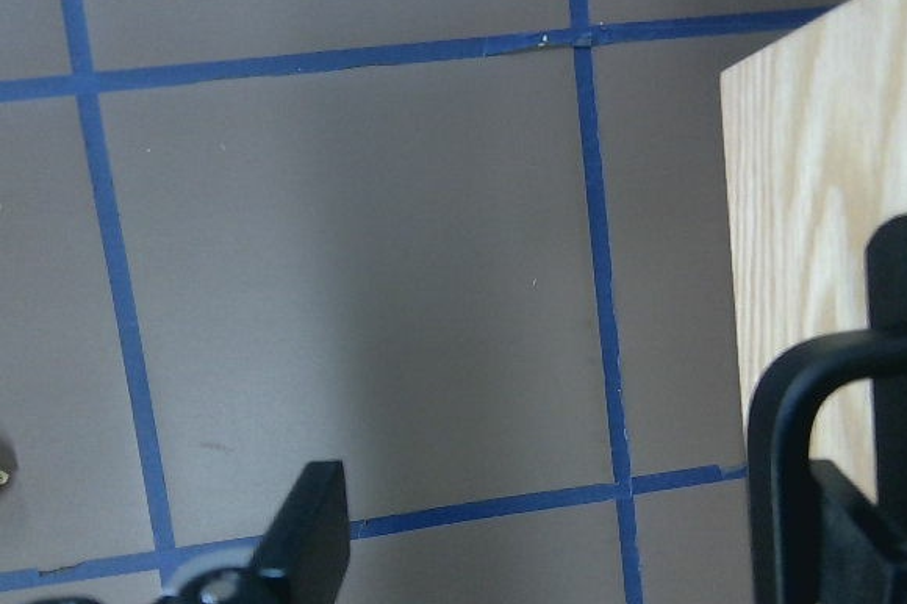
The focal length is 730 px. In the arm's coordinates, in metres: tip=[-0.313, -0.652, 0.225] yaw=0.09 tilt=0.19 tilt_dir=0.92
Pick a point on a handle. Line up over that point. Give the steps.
Handle: pixel (782, 507)
Going straight down, the gripper lands at: (491, 345)
Gap right in the image ≈ 0.040 m
Gap up in the image ≈ -0.002 m
Image right, in the arm's axes = (cos(yaw), sin(yaw)) = (cos(0.09), sin(0.09)) = (0.996, 0.090)
Image up, in the arm's axes = (-sin(yaw), cos(yaw)) = (-0.090, 0.996)
Move = gap right * image right + gap up * image up = 0.040 * (0.996, 0.090) + (-0.002) * (-0.090, 0.996) = (0.040, 0.002) m
Goal = tip + move = (-0.313, -0.652) + (0.040, 0.002) = (-0.273, -0.650) m
Distance to move = sqrt(0.040^2 + 0.002^2) = 0.040 m
Lined up before the move (within 0.02 m)? 0.040 >= 0.02, so no
